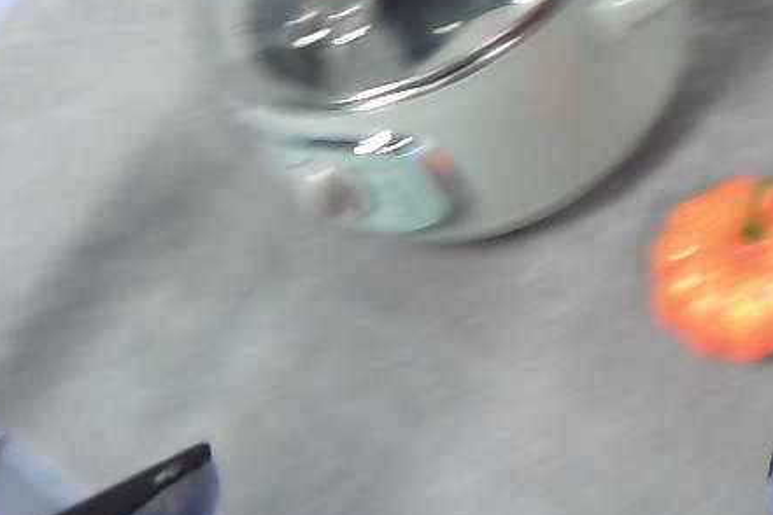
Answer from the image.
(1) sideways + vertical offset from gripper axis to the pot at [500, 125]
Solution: 0.1 in right and 0.9 in up
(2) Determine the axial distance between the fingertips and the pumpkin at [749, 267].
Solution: 8.2 in
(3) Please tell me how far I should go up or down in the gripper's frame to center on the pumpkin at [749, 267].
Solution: 1.3 in down
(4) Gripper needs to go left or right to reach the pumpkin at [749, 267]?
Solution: right
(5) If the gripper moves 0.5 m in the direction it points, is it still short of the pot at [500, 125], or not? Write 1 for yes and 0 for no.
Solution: 0
